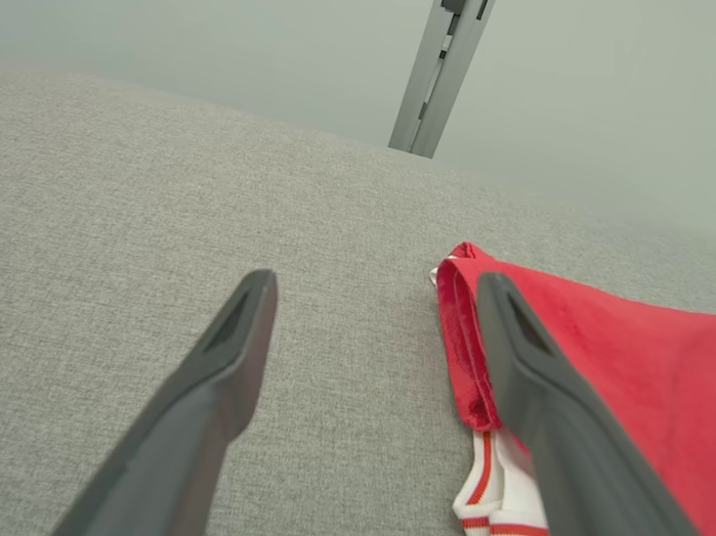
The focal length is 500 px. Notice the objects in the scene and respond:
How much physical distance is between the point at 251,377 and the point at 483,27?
2.378 ft

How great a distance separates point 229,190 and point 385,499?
20.8 centimetres

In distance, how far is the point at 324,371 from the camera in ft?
0.74

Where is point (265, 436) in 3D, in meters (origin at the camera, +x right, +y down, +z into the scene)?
(-0.036, 0.066, 0.196)

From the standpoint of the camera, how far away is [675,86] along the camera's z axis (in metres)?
0.75

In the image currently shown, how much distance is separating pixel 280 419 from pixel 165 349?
0.190ft

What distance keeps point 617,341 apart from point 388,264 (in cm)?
12.8

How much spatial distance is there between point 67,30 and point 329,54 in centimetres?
35.2

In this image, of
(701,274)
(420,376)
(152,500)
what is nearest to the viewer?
(152,500)

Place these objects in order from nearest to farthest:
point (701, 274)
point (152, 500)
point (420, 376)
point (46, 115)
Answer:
point (152, 500) → point (420, 376) → point (46, 115) → point (701, 274)

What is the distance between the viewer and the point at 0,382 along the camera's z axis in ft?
0.60

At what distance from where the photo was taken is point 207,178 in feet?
1.06

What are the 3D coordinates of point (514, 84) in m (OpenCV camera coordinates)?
(0.234, -0.274, 0.734)

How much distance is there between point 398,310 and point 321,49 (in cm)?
53.6

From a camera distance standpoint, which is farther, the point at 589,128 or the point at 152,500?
the point at 589,128

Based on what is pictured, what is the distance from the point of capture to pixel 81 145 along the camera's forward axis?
318 mm

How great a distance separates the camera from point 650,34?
2.303 ft

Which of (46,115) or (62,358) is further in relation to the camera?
(46,115)

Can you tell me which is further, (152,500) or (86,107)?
(86,107)

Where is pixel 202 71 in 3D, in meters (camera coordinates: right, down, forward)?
(-0.217, -0.277, 0.695)

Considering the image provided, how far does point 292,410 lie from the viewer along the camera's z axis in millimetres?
207

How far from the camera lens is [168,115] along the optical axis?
39.4 cm

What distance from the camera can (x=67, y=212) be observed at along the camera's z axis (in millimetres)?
262
